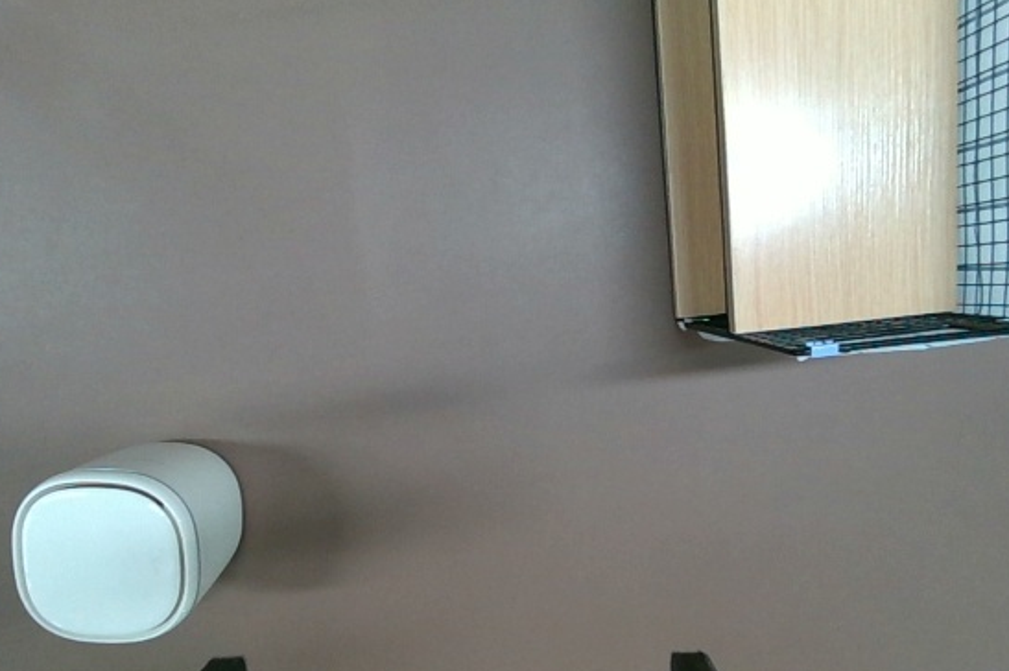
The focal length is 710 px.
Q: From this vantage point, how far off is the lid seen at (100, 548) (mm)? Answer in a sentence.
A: The lid seen at (100, 548) lies at roughly 518 mm from the camera.
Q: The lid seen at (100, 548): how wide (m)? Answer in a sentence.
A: Edge to edge, the lid seen at (100, 548) spans 0.124 m.
